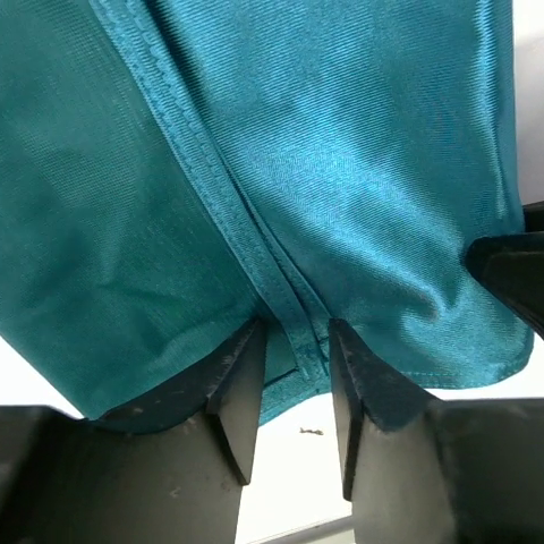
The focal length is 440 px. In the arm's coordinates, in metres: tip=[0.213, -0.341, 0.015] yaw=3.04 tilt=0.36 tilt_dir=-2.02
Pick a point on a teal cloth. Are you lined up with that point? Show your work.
Teal cloth: pixel (176, 170)
Spot straight below the gripper: (296, 326)
Offset right in the picture ≈ -0.029 m
Offset up in the picture ≈ 0.056 m
Picture right, in the arm's axes = (cos(yaw), sin(yaw)) = (cos(3.04), sin(3.04)) = (-0.995, 0.101)
Picture up, in the arm's axes = (-sin(yaw), cos(yaw)) = (-0.101, -0.995)
Move = offset right · picture right + offset up · picture up = -0.029 · (-0.995, 0.101) + 0.056 · (-0.101, -0.995) = (0.023, -0.059) m
Target = tip + move = (0.213, -0.341) + (0.023, -0.059) = (0.236, -0.400) m
Distance to move = √(0.023² + (-0.059)²) = 0.063 m
Lined up (within 0.02 m)? 0.063 ≥ 0.02, so no
